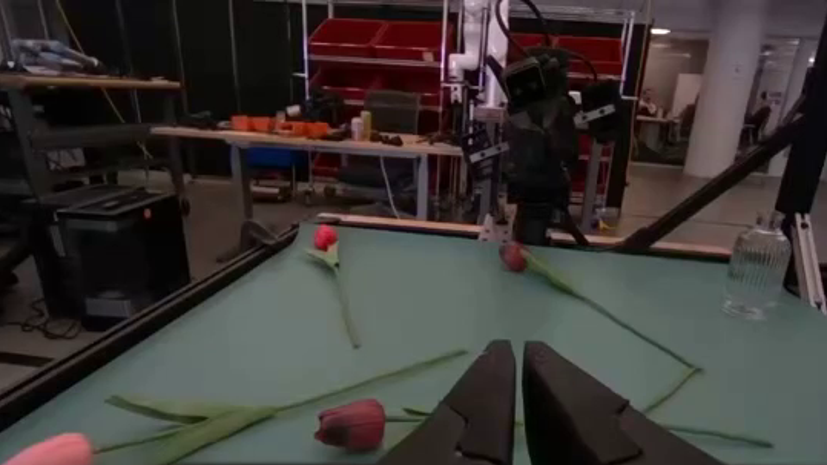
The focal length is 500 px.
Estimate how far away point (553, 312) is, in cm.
57.2
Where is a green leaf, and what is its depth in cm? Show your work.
Location: (175, 412)
Edges: (112, 405), (217, 414)
Apparent size = √((217 − 112)² + (414 − 405)²) = 105 px
Real size ≈ 7.1 cm
Depth = focal length × real size ÷ apparent size = 500 × 7.1 ÷ 105 = 33.8 cm
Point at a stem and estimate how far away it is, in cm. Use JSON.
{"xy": [755, 442], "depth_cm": 37.7}
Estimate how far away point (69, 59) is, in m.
3.213
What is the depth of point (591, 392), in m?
0.078
